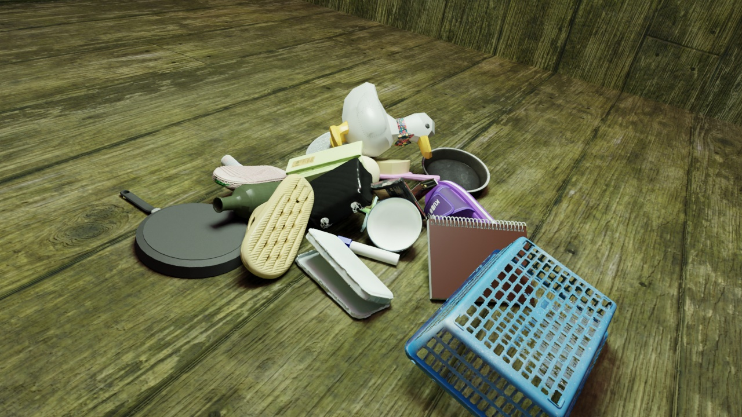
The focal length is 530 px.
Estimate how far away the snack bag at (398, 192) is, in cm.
116.7
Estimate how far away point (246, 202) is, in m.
1.081
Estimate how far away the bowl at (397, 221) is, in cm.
114.1
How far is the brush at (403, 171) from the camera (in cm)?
133.9
